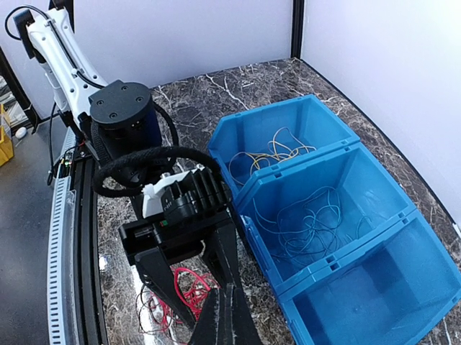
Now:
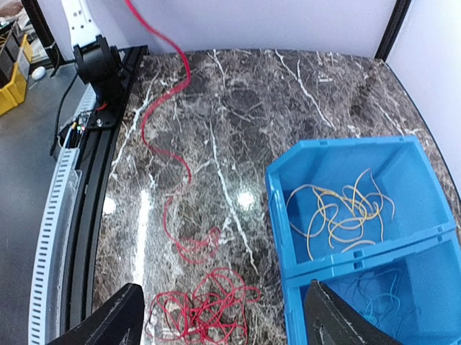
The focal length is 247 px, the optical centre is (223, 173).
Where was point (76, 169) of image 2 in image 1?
[71, 189]
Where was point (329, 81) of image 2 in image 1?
[251, 84]
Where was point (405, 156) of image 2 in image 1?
[310, 110]
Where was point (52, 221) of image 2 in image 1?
[59, 231]
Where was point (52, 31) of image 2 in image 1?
[28, 95]
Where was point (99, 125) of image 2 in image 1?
[83, 156]
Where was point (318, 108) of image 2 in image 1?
[244, 105]
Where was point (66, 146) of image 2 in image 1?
[59, 177]
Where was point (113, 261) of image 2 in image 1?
[112, 243]
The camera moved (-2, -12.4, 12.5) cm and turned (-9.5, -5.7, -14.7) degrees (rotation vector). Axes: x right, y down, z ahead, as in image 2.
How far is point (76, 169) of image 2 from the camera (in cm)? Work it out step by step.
Same point in image 1: (71, 189)
Lens distortion: too large to triangulate
Depth: about 40.8 cm
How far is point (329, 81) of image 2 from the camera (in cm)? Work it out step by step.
Same point in image 1: (251, 84)
Lens distortion: too large to triangulate
Depth: about 52.1 cm
